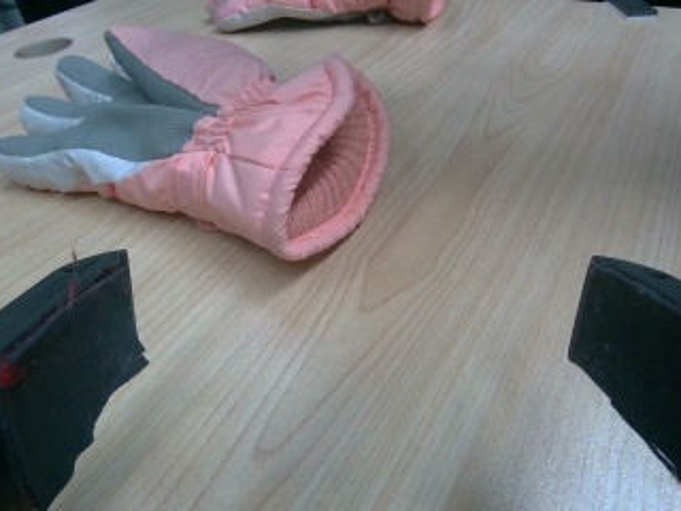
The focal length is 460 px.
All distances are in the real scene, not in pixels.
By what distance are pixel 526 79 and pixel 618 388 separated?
0.26m

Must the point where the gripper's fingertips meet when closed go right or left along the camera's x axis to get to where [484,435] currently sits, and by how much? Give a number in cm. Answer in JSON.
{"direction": "right", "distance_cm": 3.7}

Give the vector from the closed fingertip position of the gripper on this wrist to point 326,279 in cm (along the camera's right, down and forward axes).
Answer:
(-0.8, 0.2, 5.9)

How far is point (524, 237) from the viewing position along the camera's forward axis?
7.32 inches

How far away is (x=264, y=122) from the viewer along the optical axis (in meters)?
0.17

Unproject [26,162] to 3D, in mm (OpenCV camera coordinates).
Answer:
(-151, -45, 212)

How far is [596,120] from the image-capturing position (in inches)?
9.89

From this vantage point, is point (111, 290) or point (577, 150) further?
point (577, 150)

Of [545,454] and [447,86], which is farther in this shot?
[447,86]

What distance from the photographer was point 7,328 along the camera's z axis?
6.0 centimetres

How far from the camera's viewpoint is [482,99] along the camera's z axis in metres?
0.28

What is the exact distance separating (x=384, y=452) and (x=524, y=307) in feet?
0.23

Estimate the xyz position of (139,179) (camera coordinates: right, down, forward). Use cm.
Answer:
(-8.6, -3.2, 19.3)

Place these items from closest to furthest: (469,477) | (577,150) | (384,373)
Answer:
(469,477) < (384,373) < (577,150)

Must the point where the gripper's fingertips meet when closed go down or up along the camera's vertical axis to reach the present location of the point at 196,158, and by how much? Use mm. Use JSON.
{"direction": "up", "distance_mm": 45}

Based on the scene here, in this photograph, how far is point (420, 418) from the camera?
13.2cm

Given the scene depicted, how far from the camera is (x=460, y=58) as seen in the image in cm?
32.1

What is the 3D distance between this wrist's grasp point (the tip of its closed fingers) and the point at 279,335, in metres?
0.05

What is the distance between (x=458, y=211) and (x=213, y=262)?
10.4cm

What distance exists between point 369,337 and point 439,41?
0.910 feet

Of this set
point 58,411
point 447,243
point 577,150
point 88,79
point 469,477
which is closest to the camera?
point 58,411

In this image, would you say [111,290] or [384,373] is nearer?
[111,290]

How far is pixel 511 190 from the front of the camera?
209mm

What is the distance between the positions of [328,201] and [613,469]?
0.406ft

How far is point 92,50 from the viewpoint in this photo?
38.0 cm

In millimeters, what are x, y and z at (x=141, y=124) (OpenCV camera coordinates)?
(-88, -58, 198)

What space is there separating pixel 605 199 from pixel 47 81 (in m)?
0.37
